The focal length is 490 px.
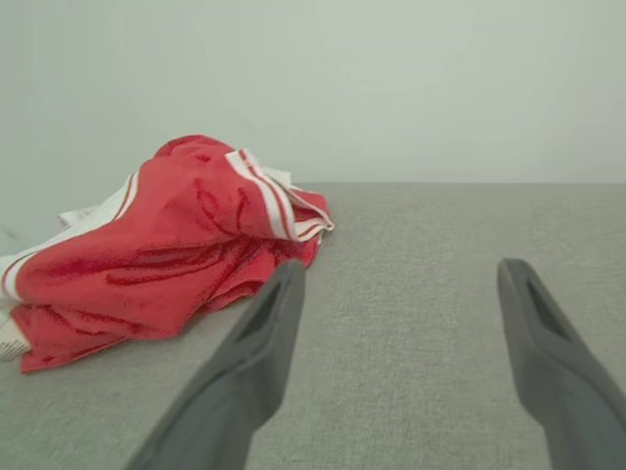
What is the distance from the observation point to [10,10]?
76.2 centimetres

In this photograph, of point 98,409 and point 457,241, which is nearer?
point 98,409

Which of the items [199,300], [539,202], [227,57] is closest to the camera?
[199,300]

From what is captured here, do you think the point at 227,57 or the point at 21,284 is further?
the point at 227,57

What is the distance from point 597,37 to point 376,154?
32.4cm

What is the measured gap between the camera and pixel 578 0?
54.8 cm

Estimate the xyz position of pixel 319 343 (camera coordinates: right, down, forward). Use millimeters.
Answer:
(5, 65, 286)

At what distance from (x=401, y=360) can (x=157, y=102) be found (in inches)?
24.73

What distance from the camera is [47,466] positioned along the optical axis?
0.825 feet

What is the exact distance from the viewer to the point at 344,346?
0.280m

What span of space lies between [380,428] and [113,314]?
0.172 m

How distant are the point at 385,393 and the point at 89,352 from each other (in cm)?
19.0

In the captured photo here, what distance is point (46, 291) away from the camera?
30.3 centimetres

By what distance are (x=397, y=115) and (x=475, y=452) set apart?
537 mm

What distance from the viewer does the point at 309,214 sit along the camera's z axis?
41.1cm

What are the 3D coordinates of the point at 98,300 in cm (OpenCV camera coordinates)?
(-12.2, 3.9, 29.8)

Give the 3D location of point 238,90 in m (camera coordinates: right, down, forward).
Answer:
(-0.101, -0.204, 0.719)

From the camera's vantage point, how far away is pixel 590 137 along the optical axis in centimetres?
60.6

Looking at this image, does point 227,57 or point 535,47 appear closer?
point 535,47

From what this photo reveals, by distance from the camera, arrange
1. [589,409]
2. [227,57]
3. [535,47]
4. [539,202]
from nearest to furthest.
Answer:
[589,409]
[539,202]
[535,47]
[227,57]

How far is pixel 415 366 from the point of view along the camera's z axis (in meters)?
0.255

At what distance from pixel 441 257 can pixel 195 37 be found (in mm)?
523

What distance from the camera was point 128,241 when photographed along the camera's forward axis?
0.307 m
